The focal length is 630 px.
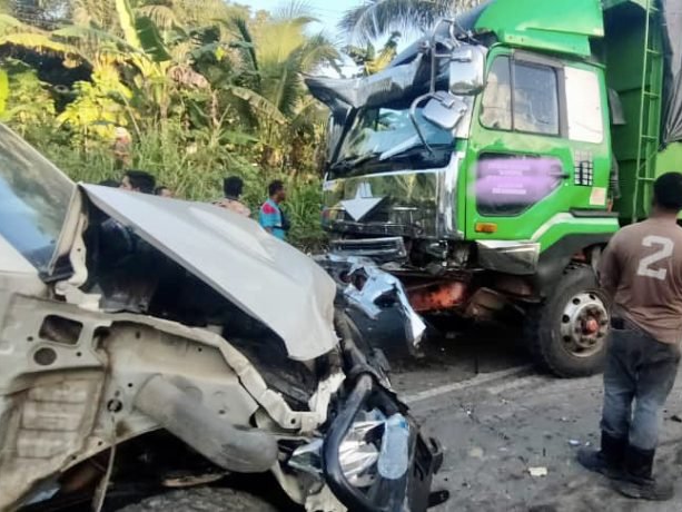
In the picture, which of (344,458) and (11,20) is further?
(11,20)

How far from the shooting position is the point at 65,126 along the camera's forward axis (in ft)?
35.1

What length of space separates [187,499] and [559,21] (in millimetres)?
4209

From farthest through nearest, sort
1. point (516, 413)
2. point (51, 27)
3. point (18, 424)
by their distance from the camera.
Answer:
1. point (51, 27)
2. point (516, 413)
3. point (18, 424)

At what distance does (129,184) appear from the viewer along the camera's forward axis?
20.1 feet

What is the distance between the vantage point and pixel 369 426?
1996 mm

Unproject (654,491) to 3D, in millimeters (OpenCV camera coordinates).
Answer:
(1574, 1186, 2975)

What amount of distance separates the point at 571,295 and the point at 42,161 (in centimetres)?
361

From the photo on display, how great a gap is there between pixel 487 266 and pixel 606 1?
2547 mm

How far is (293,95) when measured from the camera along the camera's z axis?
11.5 meters

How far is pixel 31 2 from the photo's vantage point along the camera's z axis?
14332 mm

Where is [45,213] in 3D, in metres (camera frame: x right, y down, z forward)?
(-0.95, -0.14, 2.20)

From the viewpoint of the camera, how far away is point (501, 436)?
148 inches

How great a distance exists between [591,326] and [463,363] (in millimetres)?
1138

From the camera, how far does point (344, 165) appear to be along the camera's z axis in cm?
545

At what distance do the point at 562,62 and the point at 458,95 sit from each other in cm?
117

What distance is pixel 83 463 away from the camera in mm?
1850

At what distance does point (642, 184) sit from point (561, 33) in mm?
1420

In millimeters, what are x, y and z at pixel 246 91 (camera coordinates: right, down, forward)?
(-1539, -2738, 10781)

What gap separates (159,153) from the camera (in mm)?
9471

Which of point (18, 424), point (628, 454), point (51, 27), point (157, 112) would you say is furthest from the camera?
point (51, 27)

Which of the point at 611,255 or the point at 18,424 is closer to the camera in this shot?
the point at 18,424

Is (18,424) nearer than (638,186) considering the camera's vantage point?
Yes
